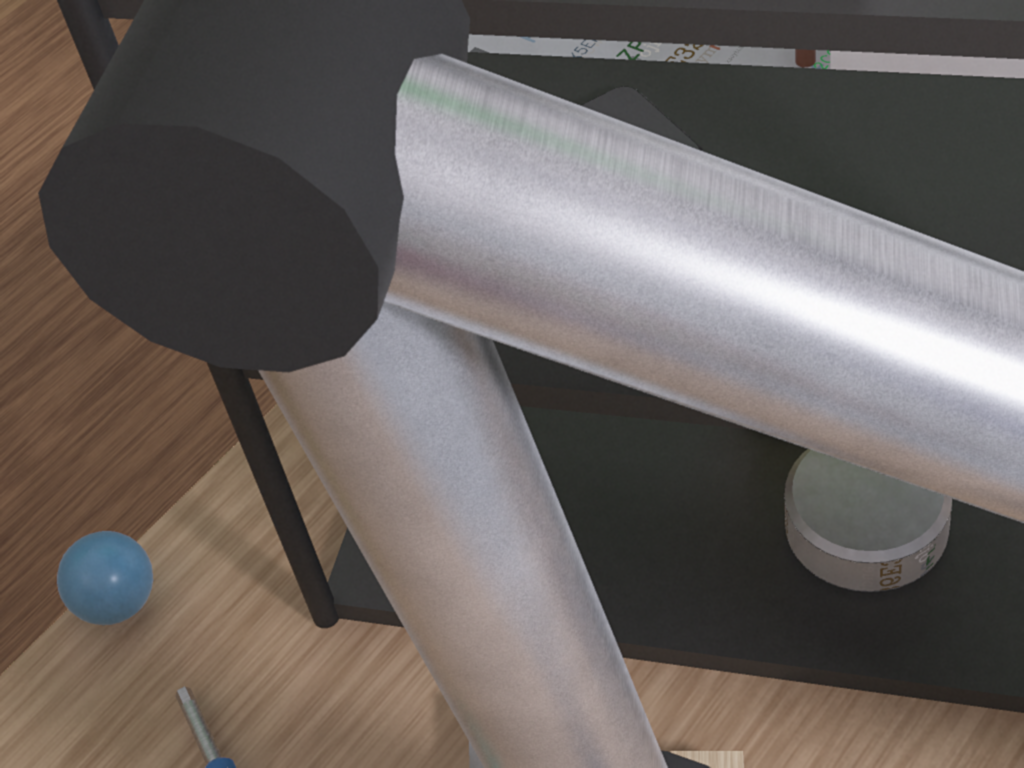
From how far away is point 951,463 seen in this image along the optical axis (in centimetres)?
38.3

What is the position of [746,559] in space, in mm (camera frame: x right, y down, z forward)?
(125, 93, 901)

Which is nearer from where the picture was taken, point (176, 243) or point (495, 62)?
point (176, 243)

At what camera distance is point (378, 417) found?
1.323 ft

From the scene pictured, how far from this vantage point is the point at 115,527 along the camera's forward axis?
1.39 meters

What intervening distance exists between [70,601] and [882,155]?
0.48 metres

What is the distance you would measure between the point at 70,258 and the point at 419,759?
0.56m

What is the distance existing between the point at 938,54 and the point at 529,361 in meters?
0.25

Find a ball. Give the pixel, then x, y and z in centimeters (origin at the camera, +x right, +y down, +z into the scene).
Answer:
(105, 578), at (-21.8, 10.4, 91.2)

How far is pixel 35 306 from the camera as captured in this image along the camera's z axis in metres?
1.22

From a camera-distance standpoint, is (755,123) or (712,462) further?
(712,462)

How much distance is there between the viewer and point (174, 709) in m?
0.91

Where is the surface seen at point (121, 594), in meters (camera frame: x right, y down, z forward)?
(-0.211, 0.114, 0.916)

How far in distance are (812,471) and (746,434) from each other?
0.07 metres

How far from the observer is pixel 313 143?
1.080 feet

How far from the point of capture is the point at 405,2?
1.191 feet

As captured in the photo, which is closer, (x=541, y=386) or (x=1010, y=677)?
(x=541, y=386)

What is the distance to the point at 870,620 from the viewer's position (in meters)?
0.87
